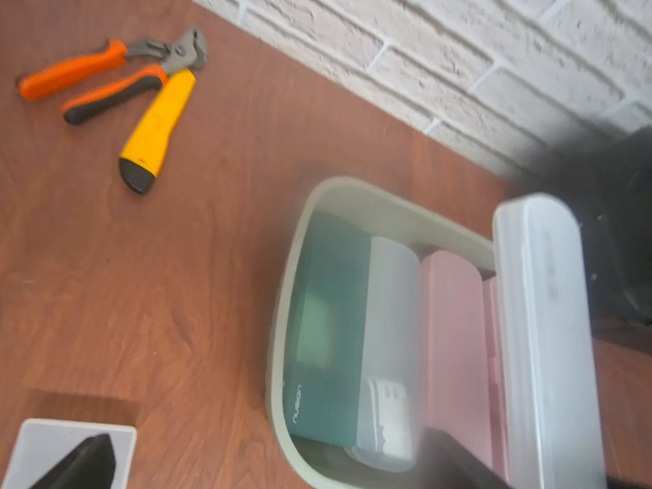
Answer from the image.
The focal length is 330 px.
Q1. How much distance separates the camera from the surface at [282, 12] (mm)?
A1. approximately 432 millimeters

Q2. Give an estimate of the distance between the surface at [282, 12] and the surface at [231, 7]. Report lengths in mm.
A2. approximately 67 millimeters

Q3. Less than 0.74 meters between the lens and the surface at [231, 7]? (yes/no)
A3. yes

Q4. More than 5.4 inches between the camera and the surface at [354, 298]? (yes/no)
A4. yes

